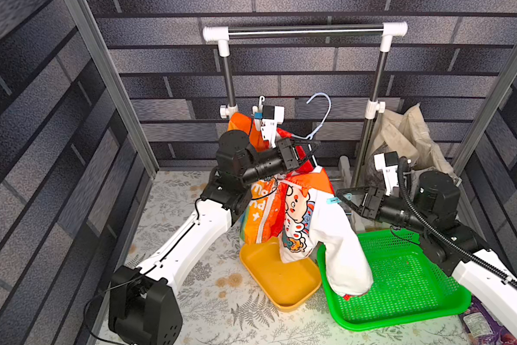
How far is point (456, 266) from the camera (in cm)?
52.2
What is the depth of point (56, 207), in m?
0.748
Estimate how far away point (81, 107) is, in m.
0.843
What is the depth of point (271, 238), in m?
0.931
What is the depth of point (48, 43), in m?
0.725
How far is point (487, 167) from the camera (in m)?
1.082
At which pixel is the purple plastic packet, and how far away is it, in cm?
(489, 338), 79.9 cm
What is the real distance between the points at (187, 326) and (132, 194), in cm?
54.9
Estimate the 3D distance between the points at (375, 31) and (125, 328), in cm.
73.2
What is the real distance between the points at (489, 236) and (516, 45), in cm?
58.6
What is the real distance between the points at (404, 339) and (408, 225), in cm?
40.7
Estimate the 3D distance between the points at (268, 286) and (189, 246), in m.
0.483
